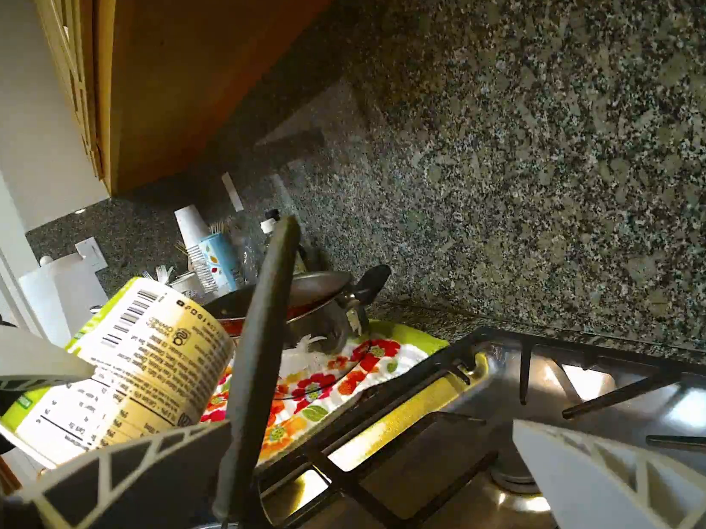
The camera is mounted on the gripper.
How far away does the handle at pixel (259, 368) sit from the point where this was shot?
15.6 centimeters.

Tell me the width of the handle at pixel (259, 368) in the real world.
1.8 centimeters.

What is the longest dimension of the handle at pixel (259, 368)?
12.3 centimeters.

